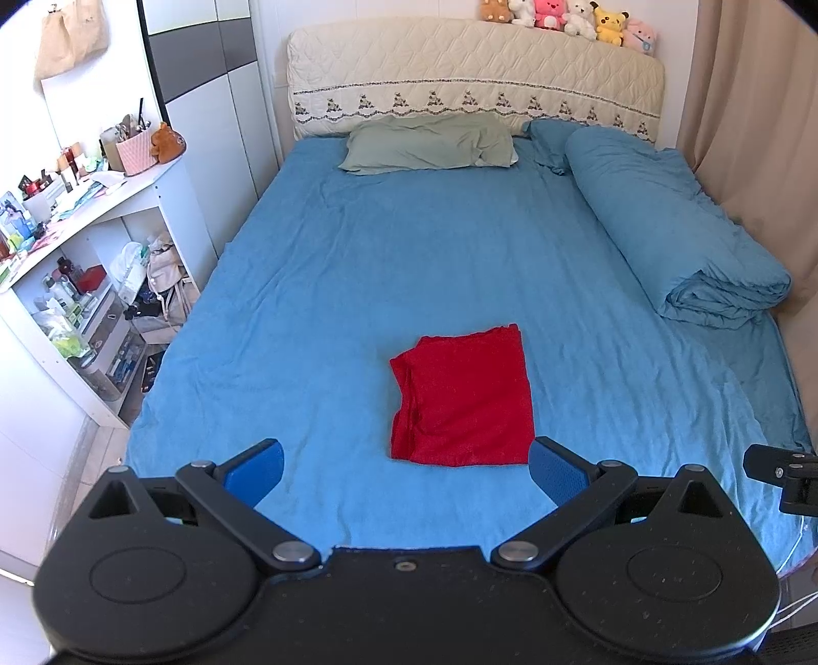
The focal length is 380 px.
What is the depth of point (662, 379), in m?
0.693
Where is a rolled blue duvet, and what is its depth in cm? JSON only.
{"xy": [670, 245], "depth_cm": 77.1}
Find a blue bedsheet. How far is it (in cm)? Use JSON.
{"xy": [357, 286], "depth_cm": 87.3}
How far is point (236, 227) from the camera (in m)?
1.300
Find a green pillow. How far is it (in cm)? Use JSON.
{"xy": [429, 143], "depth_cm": 126.5}
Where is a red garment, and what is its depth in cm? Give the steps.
Pixel: (462, 396)
Edges: (401, 399), (530, 393)
Size in pixels = √((530 − 401)² + (399 − 393)²) = 129 px
Physical size ≈ 23.3 cm
Distance from the camera = focal length × physical size / size in pixels = 380 × 23.3 / 129 = 68.6 cm
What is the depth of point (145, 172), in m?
0.771
